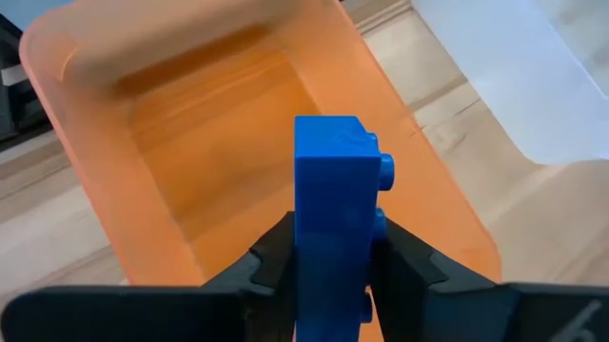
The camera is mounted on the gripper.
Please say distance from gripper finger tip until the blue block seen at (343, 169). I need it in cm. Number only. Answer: 4.2
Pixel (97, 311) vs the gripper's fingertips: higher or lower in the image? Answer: lower
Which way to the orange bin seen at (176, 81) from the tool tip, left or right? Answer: left
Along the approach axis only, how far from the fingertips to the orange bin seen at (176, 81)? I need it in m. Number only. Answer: 0.097
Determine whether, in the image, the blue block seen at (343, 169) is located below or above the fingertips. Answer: above
